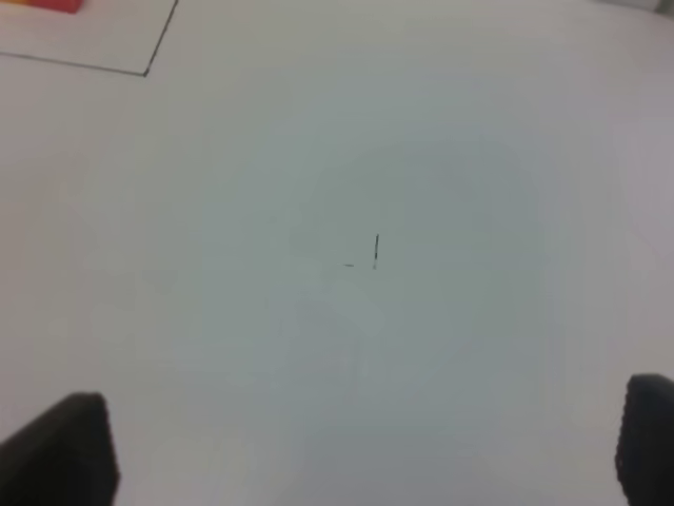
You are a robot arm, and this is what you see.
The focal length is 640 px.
The spot at (407,485) to the spot at (515,378), how far? Use cm.
Answer:
10.3 centimetres
How far does the spot at (347,230) sit from the spot at (288,309)? Use cm.
Answer:
7.9 centimetres
Do you think the spot at (119,453) or the spot at (288,309) is closer to the camera?
Answer:
The spot at (119,453)
Can you see whether the spot at (407,485) or the spot at (347,230) is farther from the camera?
Answer:
The spot at (347,230)
